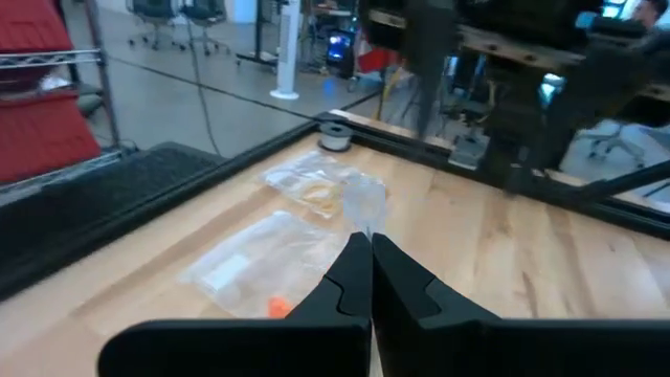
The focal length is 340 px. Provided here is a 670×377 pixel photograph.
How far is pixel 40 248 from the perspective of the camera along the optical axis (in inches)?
12.30

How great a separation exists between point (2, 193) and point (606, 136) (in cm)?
458.6

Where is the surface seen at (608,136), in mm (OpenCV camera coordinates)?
(2845, -581, 3523)

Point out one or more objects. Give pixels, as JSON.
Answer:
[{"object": "orange band", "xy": [278, 307]}]

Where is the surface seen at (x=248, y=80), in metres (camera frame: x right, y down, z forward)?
(-1.080, -1.354, 4.097)

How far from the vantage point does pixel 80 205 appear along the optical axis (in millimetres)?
631

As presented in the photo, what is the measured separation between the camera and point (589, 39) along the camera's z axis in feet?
0.54

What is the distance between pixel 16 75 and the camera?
91.5 centimetres

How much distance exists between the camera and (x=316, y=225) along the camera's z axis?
439mm

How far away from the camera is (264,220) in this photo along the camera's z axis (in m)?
0.43

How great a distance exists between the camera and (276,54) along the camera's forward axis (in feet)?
14.21

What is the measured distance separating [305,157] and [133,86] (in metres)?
3.43

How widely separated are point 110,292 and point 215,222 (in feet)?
0.44

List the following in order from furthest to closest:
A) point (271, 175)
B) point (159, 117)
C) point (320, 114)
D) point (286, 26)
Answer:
1. point (286, 26)
2. point (159, 117)
3. point (320, 114)
4. point (271, 175)

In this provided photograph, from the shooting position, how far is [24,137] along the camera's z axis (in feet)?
3.15

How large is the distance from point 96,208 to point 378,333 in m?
0.71

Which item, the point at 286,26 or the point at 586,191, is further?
the point at 286,26

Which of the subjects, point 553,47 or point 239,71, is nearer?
point 553,47
